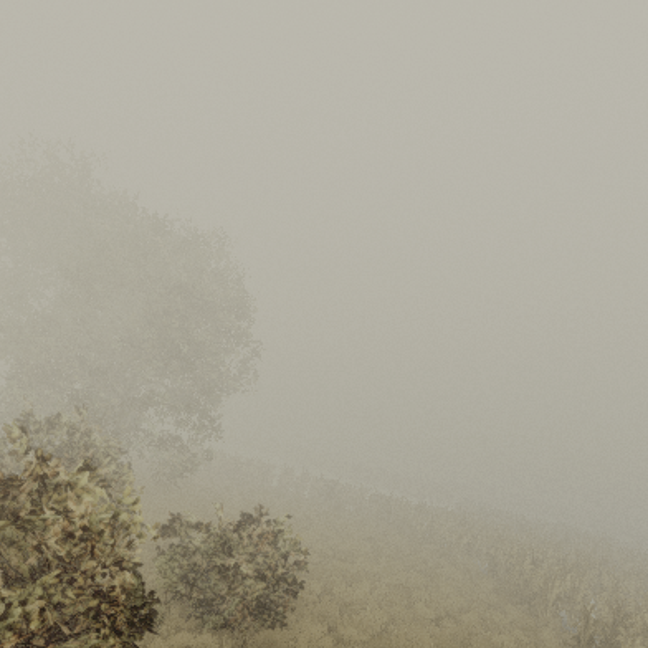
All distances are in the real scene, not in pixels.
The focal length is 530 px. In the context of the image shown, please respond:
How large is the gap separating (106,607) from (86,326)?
81.7ft

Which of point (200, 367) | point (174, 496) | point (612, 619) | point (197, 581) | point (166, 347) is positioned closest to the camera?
point (197, 581)

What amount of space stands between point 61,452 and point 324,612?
725 cm

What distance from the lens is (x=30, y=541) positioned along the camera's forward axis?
243 inches

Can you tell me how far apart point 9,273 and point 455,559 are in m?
26.2

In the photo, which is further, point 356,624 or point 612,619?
point 612,619

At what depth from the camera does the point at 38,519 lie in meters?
5.96

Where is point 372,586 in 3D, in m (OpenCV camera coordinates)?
(1.56, 8.27, 15.69)

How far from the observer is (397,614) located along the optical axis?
13057 millimetres

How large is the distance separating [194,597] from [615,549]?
3070cm

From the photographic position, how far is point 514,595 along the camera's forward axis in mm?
17699

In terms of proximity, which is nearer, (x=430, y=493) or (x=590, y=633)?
(x=590, y=633)

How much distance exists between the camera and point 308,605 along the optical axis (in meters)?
12.1

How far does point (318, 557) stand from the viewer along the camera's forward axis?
17250 millimetres

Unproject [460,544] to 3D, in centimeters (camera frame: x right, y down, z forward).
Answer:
(649, 1055, 2342)

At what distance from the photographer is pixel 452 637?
40.1ft

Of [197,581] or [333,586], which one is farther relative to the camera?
[333,586]

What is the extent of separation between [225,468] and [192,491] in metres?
9.03

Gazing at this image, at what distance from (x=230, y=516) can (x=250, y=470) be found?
49.0ft

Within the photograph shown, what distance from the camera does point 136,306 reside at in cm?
2913

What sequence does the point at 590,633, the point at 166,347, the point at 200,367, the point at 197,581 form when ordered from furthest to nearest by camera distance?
the point at 200,367
the point at 166,347
the point at 590,633
the point at 197,581

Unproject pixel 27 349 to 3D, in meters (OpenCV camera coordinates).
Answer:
(-13.42, 1.47, 26.56)

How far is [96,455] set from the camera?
1305 centimetres
